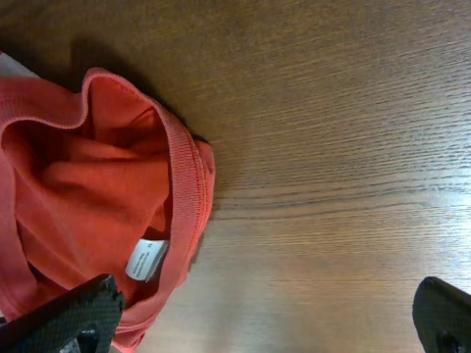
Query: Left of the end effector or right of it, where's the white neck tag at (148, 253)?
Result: Left, that's it.
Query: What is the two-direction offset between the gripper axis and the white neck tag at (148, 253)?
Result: Aligning the claw with the white neck tag at (148, 253) in gripper coordinates takes 72 mm left and 52 mm down.
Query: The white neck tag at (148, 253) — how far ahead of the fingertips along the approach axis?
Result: The white neck tag at (148, 253) is 83 mm ahead.
